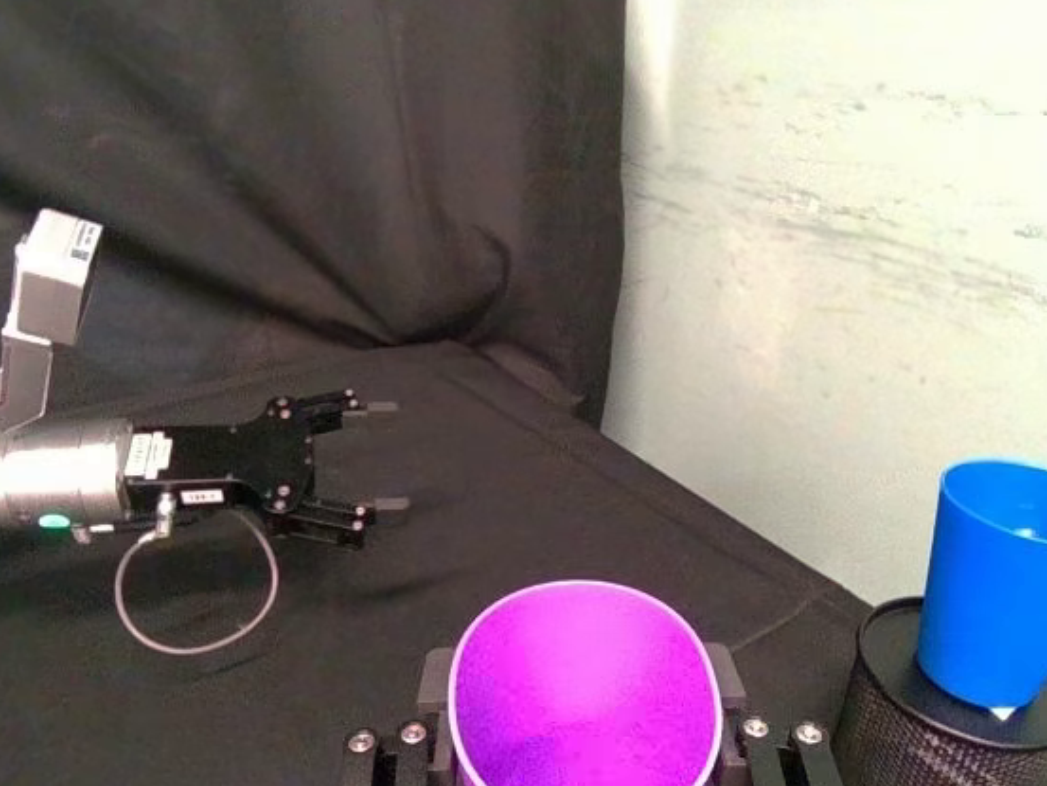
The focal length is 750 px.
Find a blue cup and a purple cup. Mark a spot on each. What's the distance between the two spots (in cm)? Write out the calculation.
Blue cup: at (1030, 542), depth ≈ 24.6 cm
Purple cup: at (585, 707), depth ≈ 17.0 cm
Gap in the image plane ≈ 15.7 cm
Depth gap = 24.6 - 17.0 = 7.6 cm
Straight-line distance = √(gap in the image plane² + depth gap²) = √(15.7² + 7.6²) = 17.4 cm
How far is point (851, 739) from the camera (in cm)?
32.1
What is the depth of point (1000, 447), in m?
0.65
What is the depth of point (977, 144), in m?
0.61
